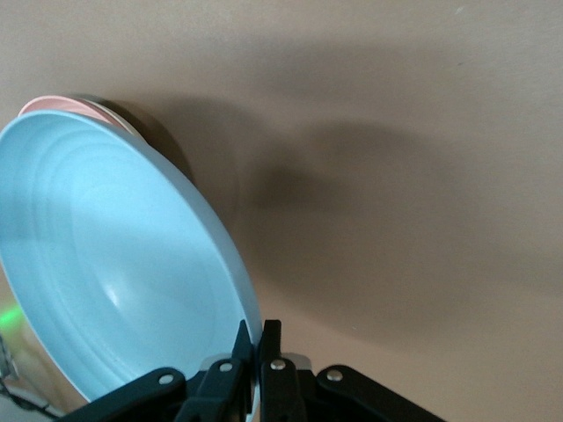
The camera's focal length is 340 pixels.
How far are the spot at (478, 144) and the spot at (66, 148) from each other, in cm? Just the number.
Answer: 24.3
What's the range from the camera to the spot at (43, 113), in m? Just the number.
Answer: 0.141
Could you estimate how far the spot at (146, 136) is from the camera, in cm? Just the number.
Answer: 33.8
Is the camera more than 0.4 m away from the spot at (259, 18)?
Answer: No.
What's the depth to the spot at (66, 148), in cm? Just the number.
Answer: 15.7
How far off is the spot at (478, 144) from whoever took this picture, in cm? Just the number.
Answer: 22.7
